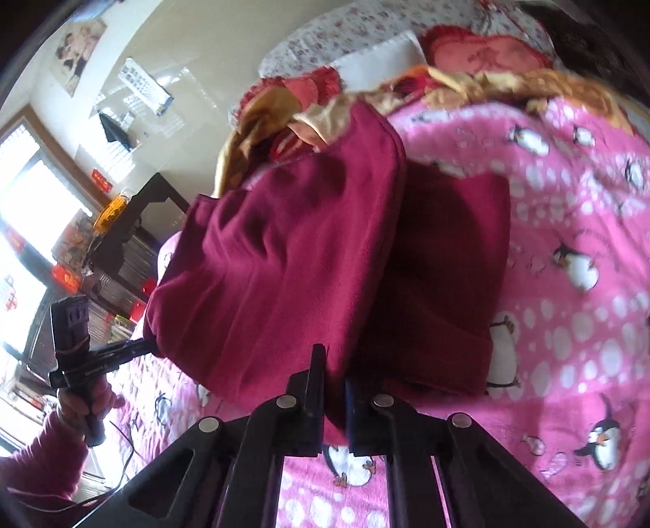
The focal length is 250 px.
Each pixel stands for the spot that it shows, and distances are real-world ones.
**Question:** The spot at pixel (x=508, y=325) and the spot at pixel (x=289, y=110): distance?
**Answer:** Roughly 43.5 cm.

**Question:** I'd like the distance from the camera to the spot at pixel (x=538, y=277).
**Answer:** Roughly 12.6 cm.

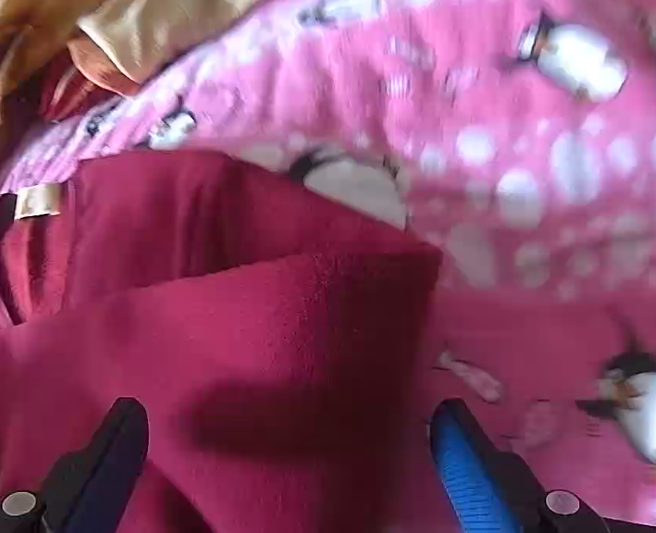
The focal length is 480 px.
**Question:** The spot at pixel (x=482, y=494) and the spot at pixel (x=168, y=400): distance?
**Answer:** Roughly 9.5 cm.

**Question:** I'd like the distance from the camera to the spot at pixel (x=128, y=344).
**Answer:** Roughly 15.6 cm.

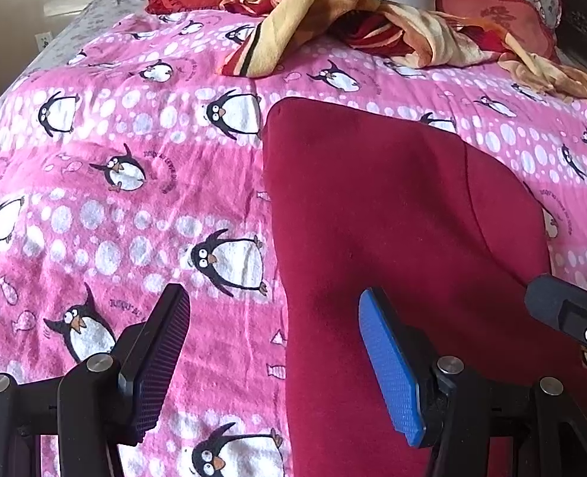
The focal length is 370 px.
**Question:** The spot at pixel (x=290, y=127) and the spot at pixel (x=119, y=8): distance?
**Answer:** Roughly 73.1 cm.

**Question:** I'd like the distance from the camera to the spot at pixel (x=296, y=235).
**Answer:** Roughly 19.4 cm.

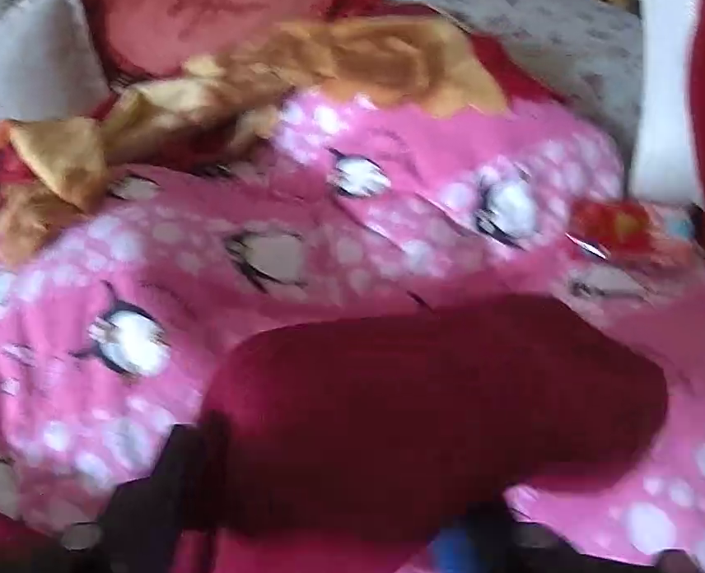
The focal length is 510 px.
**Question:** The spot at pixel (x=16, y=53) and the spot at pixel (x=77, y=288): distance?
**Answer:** Roughly 54.3 cm.

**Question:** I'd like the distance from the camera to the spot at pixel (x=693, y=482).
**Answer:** Roughly 16.5 cm.

